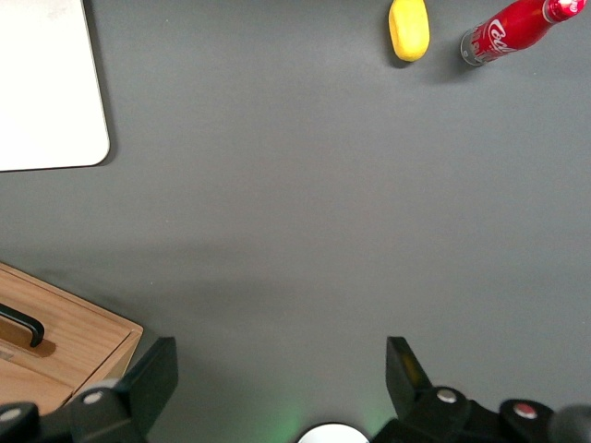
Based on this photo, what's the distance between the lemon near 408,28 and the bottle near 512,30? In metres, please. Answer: 0.120
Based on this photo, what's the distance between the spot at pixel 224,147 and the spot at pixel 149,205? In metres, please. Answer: 0.153
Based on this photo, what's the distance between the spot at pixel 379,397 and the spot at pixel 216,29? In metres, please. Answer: 0.665
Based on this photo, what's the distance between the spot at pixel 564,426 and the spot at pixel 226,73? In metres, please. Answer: 0.527
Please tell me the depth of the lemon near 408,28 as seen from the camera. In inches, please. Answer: 17.7
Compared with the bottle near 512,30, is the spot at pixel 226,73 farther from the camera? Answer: yes
